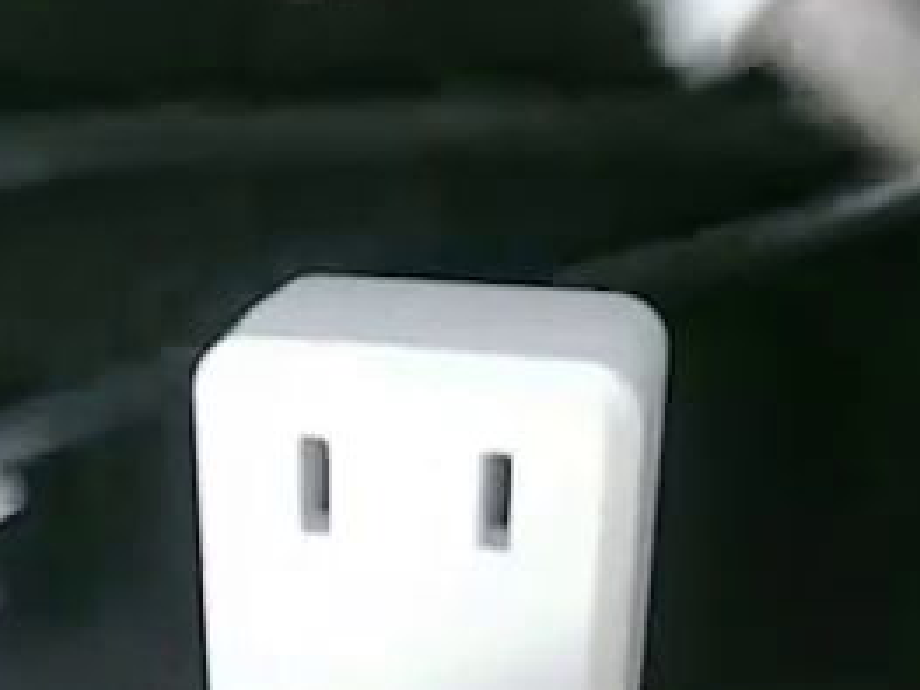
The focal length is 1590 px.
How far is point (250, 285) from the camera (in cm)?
12.5
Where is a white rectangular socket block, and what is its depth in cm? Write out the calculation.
Location: (428, 457)
Endpoints: (206, 629), (639, 655)
Span in the image = √((639 - 206)² + (655 - 629)²) = 434 px
Physical span ≈ 3.0 cm
Distance = focal length · physical span / span in the image = 1590 · 3.0 / 434 = 11.0 cm
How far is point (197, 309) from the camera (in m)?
0.126
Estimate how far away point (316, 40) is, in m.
0.120
